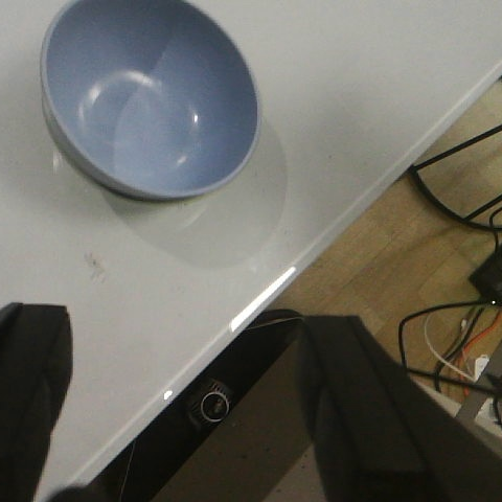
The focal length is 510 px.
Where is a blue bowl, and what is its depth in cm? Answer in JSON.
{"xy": [152, 109], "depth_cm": 36.7}
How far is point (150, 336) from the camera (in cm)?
33.7
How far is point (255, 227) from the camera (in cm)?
36.8
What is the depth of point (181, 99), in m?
0.361
